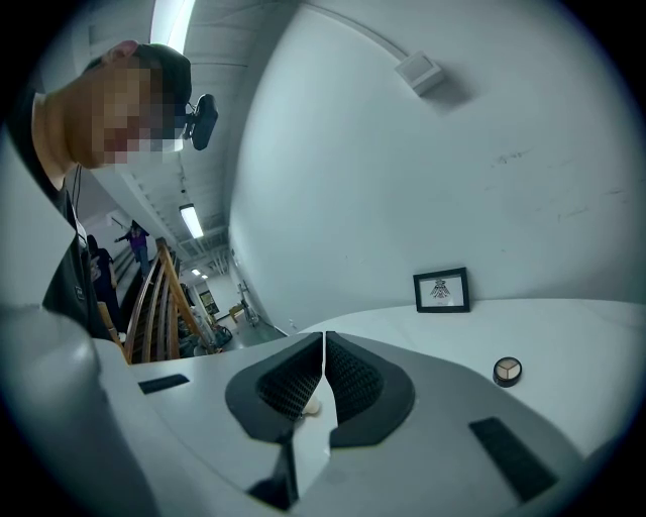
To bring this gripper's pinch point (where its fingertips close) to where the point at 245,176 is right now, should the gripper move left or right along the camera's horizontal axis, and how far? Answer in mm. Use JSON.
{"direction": "left", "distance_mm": 672}

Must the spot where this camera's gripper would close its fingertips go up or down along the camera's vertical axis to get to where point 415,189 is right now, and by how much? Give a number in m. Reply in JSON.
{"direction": "up", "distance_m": 0.235}

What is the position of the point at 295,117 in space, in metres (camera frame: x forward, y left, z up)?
(0.532, 0.123, 0.627)

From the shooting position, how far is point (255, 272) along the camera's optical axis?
2.061 m

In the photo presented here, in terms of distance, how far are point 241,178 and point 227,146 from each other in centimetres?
58.3

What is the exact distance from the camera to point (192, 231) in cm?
216.2

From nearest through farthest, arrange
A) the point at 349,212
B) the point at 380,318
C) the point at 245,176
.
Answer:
the point at 380,318 < the point at 349,212 < the point at 245,176

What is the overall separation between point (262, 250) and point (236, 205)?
2.629 ft

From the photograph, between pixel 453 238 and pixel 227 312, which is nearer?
pixel 453 238

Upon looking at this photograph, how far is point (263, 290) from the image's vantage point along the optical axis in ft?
6.827

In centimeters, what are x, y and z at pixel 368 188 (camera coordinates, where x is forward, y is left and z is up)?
(44.7, -14.4, 22.2)

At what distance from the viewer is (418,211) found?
1.189 feet

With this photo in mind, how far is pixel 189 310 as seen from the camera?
1.971m

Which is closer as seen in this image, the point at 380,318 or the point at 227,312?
the point at 380,318

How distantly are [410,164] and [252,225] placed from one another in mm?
1450

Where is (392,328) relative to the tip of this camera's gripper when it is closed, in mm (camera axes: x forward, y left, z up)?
(296, -208, -151)

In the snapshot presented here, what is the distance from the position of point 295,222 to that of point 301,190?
0.644ft

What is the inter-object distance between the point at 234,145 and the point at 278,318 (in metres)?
2.178

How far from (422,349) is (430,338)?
0.125ft

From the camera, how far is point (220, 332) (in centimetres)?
299.9

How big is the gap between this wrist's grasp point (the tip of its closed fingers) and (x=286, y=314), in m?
1.715

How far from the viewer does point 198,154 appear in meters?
1.244

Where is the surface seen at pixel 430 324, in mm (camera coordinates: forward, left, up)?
(335, -282, -173)

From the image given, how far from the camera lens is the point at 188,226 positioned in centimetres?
195.5

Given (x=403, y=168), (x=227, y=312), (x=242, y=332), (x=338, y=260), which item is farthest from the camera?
(x=227, y=312)

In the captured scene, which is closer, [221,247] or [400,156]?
[400,156]

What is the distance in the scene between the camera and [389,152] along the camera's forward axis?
0.354 meters
